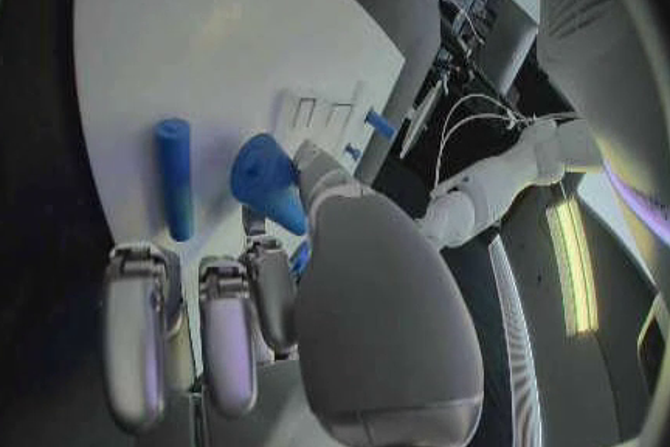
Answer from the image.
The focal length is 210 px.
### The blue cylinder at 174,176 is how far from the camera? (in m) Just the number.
0.074

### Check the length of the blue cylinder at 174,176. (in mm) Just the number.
48

